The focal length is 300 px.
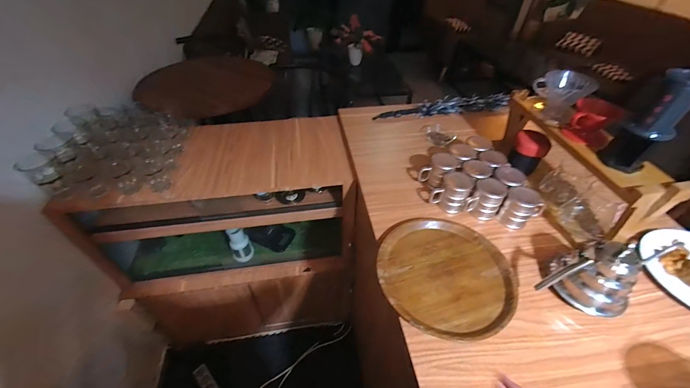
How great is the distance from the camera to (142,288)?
1.157 meters

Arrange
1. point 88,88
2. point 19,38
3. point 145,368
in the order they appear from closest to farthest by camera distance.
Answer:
point 19,38 < point 88,88 < point 145,368

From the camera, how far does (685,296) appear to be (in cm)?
64.3

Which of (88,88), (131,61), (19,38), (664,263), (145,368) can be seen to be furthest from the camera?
(145,368)

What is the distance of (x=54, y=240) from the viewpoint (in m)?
0.952

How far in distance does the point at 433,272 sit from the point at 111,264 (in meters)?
1.220

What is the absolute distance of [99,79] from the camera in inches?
36.73

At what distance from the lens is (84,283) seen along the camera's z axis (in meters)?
1.109

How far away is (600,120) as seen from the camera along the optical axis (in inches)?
26.02

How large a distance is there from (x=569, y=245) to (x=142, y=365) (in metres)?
1.650

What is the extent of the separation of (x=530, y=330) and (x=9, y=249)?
4.517 feet

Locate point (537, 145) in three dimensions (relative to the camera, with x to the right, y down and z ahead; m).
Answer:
(0.526, -0.132, 0.811)

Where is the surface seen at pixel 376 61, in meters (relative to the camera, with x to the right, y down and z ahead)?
(0.257, -1.097, 2.469)

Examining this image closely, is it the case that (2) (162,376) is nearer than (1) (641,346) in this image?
No

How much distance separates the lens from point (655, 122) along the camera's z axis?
57.0 centimetres

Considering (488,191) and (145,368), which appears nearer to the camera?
(488,191)

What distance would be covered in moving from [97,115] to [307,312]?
117.5 cm

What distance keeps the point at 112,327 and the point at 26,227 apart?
1.739 feet

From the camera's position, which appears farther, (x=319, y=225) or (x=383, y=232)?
(x=319, y=225)

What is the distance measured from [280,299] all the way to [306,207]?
0.478 meters

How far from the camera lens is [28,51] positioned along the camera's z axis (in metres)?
0.586

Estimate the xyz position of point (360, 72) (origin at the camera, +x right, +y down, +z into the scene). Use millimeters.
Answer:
(132, -1024, 2499)

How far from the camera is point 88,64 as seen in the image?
2.756 feet
